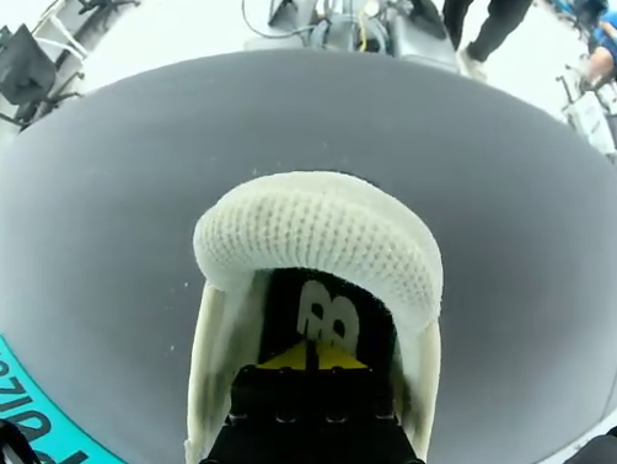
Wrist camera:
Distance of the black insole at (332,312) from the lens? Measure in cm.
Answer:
Around 11.4 cm.
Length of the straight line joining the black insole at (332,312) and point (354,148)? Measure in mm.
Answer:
It's about 103 mm.
